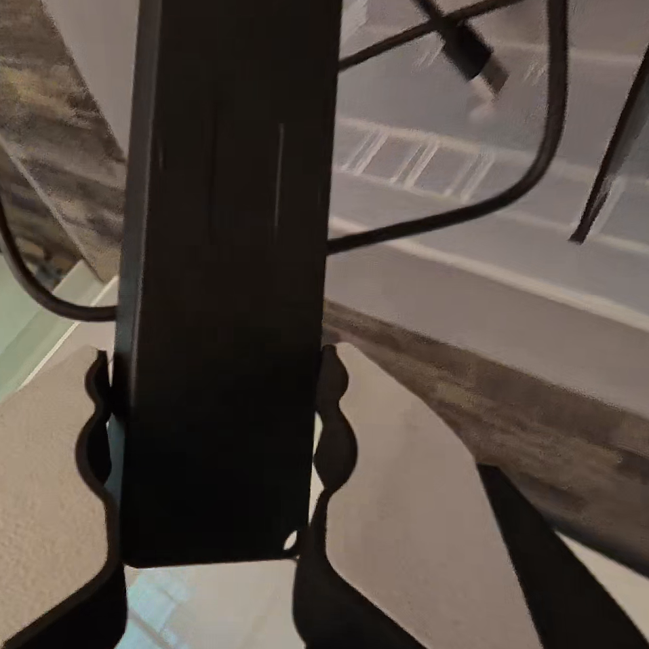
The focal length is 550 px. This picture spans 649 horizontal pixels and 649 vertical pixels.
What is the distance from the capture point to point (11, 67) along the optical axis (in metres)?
1.947

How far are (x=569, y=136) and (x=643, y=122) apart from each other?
0.024 metres

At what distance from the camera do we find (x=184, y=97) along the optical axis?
0.385ft

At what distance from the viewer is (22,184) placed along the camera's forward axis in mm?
2830

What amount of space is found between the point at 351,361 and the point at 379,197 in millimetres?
139

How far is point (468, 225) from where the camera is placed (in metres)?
0.231

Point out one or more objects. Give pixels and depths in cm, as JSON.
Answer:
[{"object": "long black hub", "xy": [230, 187], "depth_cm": 12.2}]

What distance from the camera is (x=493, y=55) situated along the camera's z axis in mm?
269

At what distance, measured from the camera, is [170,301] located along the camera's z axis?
114 millimetres

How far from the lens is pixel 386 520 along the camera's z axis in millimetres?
81

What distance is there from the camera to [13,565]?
0.062 m

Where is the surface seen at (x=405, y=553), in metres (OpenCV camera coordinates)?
(0.010, 0.032, 0.076)

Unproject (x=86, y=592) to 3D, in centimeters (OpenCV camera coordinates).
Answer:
(-3.0, 3.4, 6.1)
